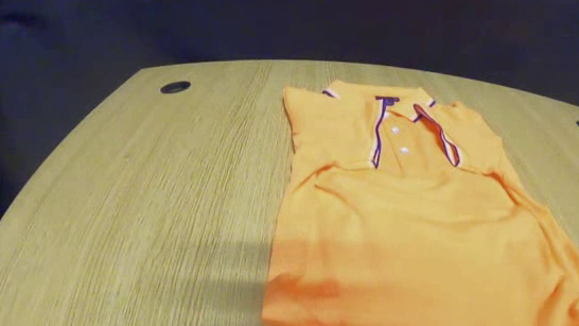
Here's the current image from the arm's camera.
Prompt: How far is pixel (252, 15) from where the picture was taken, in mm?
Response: 636

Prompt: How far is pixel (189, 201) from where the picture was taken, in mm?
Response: 339

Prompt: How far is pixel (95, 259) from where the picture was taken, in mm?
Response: 274

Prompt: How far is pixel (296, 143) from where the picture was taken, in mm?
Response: 411

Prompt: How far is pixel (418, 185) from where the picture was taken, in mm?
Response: 344

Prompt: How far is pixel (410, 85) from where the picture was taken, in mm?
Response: 610

